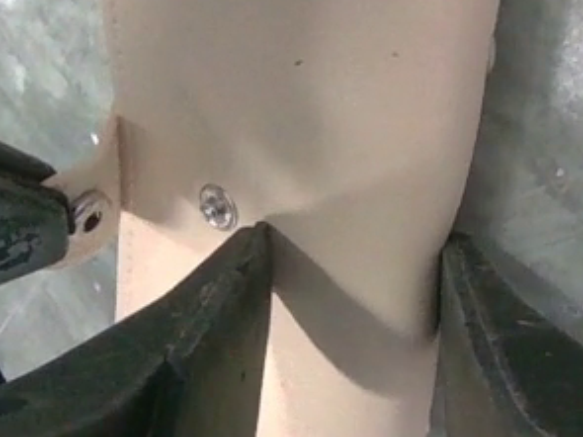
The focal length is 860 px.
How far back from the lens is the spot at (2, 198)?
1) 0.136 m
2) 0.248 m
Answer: 1
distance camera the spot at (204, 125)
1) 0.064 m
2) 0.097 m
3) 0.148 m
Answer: 3
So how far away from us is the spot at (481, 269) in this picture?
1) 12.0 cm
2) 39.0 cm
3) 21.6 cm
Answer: 1
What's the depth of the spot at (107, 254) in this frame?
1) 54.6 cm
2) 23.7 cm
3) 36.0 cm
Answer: 2
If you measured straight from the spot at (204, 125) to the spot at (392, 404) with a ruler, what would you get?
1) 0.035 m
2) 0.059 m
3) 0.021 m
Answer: 2
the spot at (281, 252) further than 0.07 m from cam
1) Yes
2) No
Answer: 1
